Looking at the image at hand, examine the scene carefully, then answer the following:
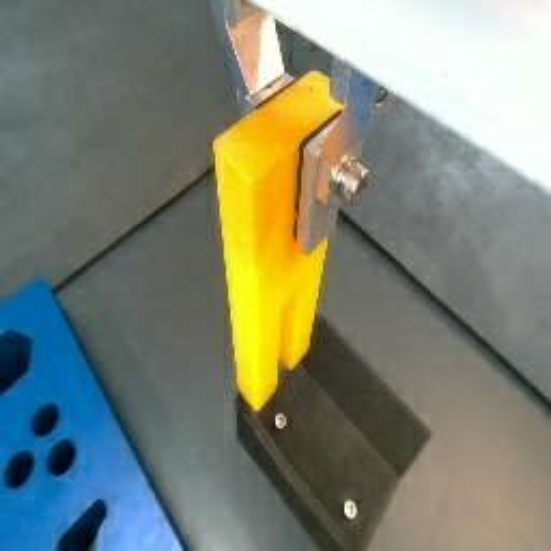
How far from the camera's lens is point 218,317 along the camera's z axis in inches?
13.55

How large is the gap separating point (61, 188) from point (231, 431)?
0.246m

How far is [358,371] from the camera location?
0.293 m

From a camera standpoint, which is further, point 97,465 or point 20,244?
point 20,244

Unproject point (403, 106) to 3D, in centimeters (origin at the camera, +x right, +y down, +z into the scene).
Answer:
(15.1, -14.4, 37.6)

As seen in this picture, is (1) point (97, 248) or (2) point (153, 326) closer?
(2) point (153, 326)

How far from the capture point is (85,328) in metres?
0.329

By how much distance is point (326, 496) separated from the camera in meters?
0.272

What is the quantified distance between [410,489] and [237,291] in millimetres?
224

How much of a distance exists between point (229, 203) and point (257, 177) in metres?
0.023

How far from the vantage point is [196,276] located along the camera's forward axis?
364 millimetres

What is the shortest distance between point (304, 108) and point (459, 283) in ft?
0.961

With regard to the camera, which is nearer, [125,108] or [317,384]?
[317,384]

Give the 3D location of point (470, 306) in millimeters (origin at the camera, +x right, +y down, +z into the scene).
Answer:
(208, 23, 346)

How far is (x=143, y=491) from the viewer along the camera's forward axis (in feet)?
0.742

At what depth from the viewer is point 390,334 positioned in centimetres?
34.8

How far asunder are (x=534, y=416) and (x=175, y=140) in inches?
17.14

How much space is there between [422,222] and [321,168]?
11.40 inches

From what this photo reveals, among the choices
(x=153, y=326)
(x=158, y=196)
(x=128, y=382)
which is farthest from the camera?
(x=158, y=196)

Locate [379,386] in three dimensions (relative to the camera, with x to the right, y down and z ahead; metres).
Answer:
(0.094, 0.069, 0.285)

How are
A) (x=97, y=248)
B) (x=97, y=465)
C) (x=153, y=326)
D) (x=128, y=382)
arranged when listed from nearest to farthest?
(x=97, y=465)
(x=128, y=382)
(x=153, y=326)
(x=97, y=248)

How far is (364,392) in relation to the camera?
0.957 feet

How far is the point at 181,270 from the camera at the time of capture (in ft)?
1.202
